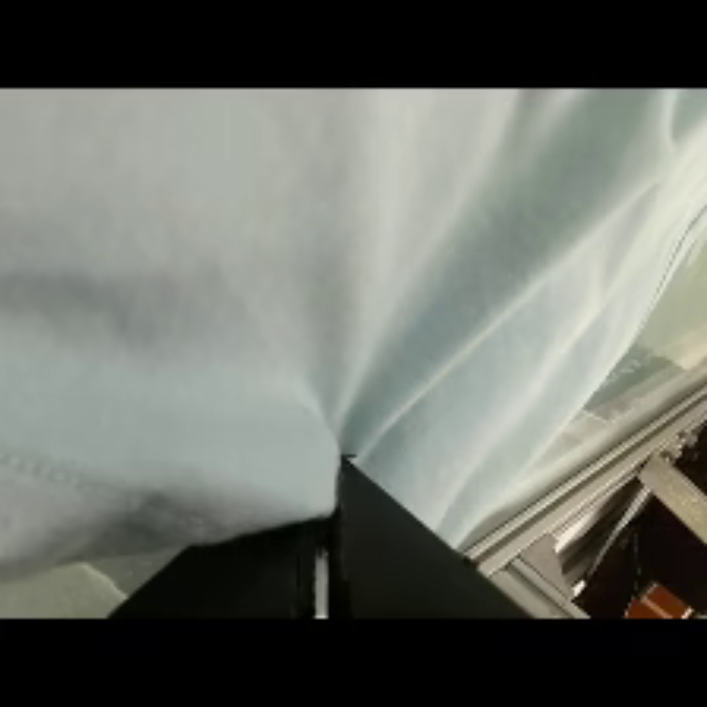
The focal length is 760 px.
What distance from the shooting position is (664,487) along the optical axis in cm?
46.4
